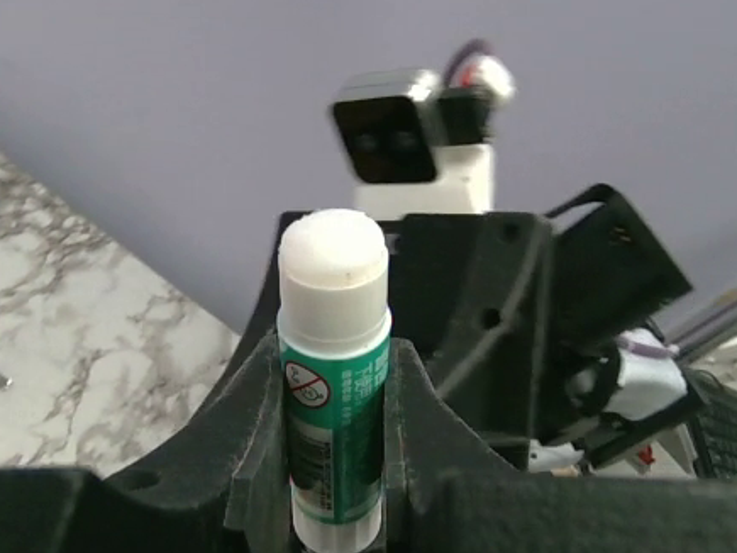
Point (310,134) is how far from the camera, in cm? Just the number. Answer: 73.1
Point (9,224) is how far from the camera, in cm? Just the number. Answer: 69.6
Point (593,148) is how far from the camera, in cm? Just the number. Answer: 69.9
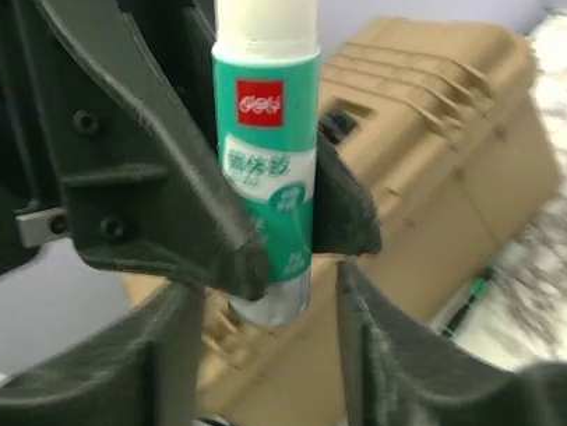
Point (448,123) is how far from the camera, in cm? Just the number. Answer: 46.3
Point (500,275) is how far from the camera, in cm? Just the number. Answer: 56.2
Point (166,232) is how far from the camera, in cm? Just the number. Answer: 13.8
